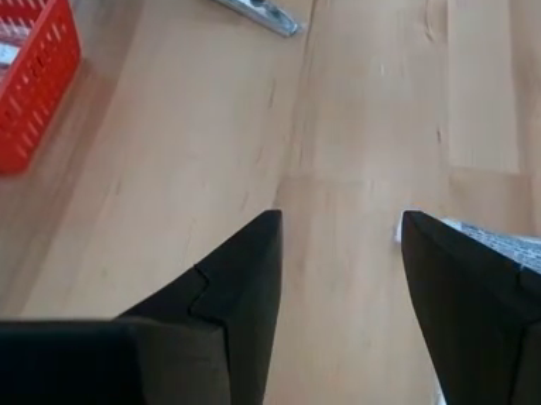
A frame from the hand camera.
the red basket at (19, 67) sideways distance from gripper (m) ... left: 0.15
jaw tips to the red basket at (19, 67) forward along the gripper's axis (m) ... 0.13
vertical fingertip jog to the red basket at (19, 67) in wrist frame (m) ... up: 0.02
